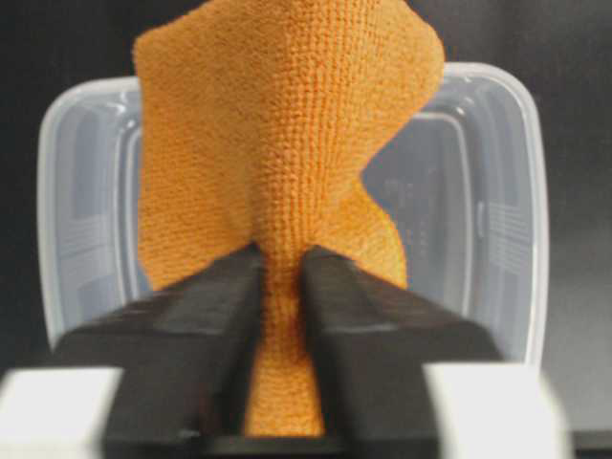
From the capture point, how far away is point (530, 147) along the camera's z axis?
0.881 feet

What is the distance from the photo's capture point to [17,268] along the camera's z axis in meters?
0.321

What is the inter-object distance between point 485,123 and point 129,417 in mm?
252

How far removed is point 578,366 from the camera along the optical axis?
12.20 inches

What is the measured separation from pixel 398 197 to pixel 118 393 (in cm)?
24.5

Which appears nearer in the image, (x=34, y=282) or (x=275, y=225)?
(x=275, y=225)

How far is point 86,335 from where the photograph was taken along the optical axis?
0.083 metres

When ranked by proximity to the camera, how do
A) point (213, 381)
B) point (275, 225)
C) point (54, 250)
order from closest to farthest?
point (213, 381) < point (275, 225) < point (54, 250)

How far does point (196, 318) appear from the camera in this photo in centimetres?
9.8

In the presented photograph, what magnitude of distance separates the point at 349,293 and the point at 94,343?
0.049 metres

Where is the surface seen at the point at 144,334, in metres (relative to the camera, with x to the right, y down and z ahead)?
(-0.022, 0.016, 0.089)

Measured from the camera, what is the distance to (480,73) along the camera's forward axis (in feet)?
0.824

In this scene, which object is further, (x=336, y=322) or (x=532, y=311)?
(x=532, y=311)

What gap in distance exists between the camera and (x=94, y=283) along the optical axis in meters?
0.298

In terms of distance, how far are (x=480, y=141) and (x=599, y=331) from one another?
0.117 m

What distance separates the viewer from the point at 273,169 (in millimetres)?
137

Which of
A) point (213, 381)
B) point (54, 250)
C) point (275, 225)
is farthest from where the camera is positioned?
point (54, 250)

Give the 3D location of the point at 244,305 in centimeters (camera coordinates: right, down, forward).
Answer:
(-1.0, 1.5, 11.6)

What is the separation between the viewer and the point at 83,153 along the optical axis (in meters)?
0.286

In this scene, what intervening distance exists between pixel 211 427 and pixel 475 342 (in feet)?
0.136

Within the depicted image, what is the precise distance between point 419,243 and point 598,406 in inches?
4.95

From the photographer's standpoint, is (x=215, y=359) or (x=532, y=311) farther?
(x=532, y=311)

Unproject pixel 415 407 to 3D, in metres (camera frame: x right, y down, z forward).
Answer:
(0.015, 0.023, 0.077)
